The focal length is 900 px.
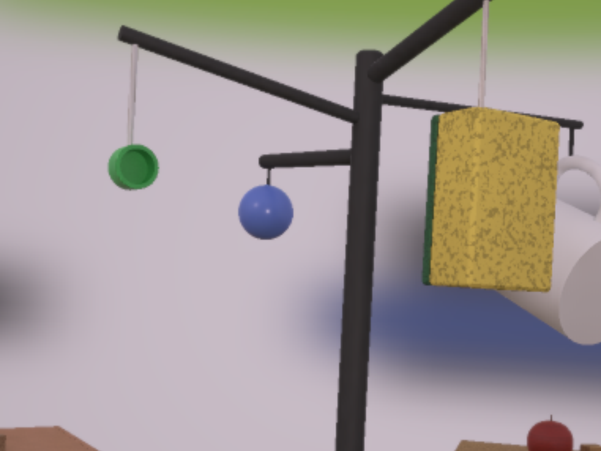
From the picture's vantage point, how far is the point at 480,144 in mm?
453

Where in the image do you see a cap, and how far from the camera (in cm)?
(133, 167), 47.4 cm

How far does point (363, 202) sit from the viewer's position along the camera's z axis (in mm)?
537

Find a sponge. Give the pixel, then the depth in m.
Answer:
[491,201], 0.456 m

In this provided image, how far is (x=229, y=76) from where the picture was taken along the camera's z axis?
50.1 centimetres

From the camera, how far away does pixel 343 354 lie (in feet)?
1.755

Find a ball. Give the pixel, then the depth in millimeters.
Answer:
(265, 212), 634 millimeters

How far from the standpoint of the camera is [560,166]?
0.635 meters

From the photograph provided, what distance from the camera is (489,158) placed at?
0.456 meters

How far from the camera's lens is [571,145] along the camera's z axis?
633 millimetres
